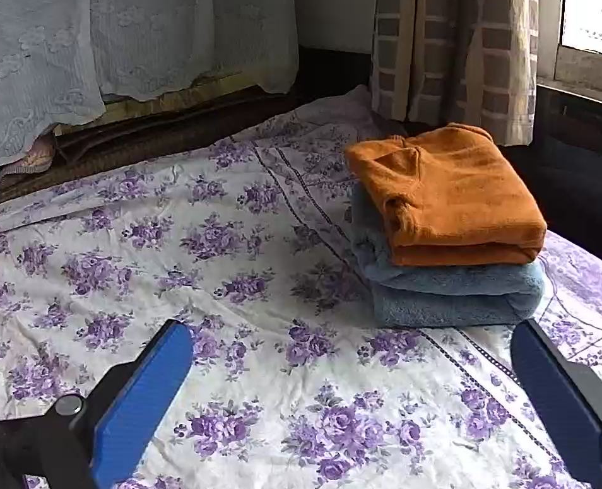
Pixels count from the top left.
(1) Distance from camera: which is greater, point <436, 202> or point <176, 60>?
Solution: Point <176, 60>
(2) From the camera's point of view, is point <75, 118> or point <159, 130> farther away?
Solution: Point <159, 130>
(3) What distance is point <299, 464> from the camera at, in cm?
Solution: About 23.4 centimetres
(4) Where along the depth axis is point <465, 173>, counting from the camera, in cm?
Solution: About 34.4 centimetres
